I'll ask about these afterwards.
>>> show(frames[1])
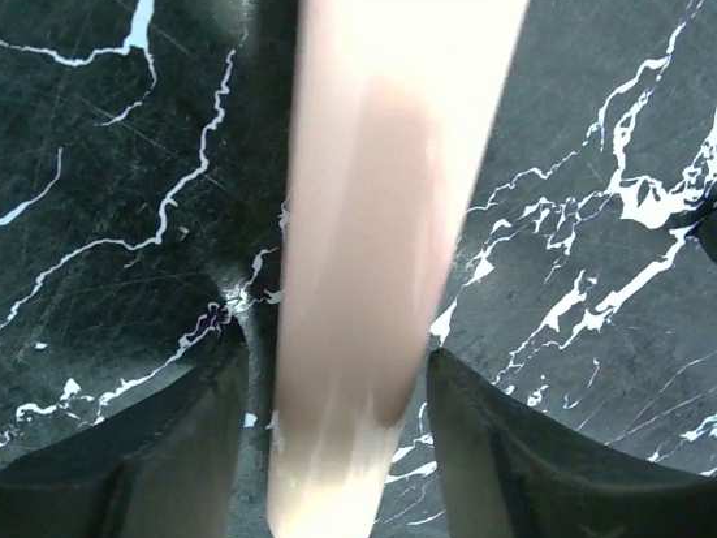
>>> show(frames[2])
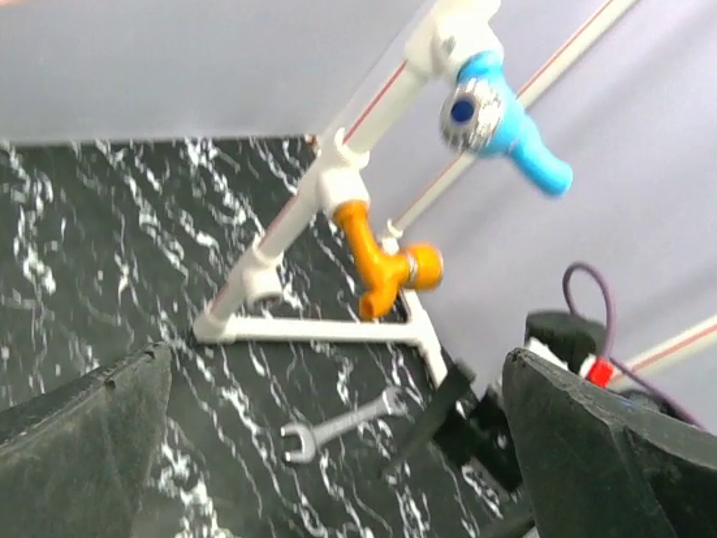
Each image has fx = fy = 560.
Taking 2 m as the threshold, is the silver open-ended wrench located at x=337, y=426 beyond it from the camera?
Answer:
nope
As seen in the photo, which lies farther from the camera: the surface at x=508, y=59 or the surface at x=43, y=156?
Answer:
the surface at x=508, y=59
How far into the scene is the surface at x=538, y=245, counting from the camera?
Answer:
0.824 m
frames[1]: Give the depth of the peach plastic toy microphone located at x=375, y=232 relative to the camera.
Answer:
0.110 m
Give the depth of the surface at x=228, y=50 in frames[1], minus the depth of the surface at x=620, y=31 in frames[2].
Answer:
-0.591 m
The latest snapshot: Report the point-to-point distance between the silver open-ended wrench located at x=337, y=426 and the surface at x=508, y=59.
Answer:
0.558 m
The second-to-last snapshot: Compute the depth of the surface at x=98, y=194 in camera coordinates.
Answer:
0.118 m
